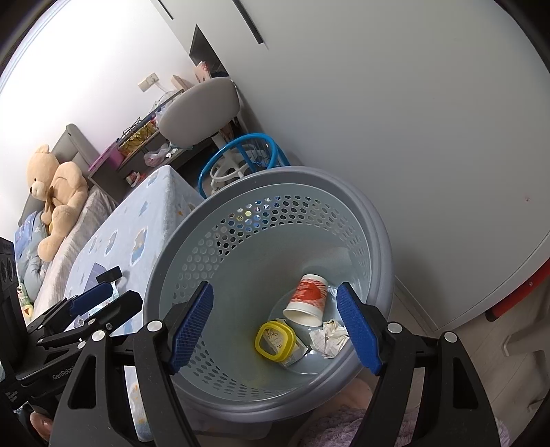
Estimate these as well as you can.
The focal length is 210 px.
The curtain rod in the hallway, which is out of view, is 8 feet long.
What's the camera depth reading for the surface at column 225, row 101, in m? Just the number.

0.739

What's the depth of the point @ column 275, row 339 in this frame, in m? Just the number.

0.328

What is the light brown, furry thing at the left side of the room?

a teddy bear

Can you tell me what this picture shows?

A robot gripper with blue-tipped fingers reaches toward a grey perforated basket holding a few items, in a bedroom with a bed, a teddy bear, a chair and a desk.

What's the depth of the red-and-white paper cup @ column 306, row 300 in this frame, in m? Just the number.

0.340

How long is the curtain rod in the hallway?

8 feet

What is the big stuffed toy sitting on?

the bed

